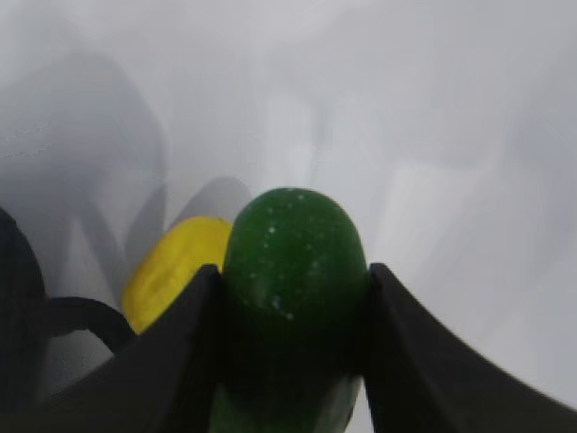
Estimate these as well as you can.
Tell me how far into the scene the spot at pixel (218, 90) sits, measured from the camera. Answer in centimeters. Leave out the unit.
29.1
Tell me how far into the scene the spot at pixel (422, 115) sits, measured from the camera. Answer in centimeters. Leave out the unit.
24.1
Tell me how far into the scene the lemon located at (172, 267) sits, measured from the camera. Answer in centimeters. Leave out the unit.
22.4
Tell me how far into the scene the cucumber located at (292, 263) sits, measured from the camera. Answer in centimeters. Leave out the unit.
9.8
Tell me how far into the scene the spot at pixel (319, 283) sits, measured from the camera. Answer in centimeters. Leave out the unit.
9.8
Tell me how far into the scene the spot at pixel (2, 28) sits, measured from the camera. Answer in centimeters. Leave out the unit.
29.3
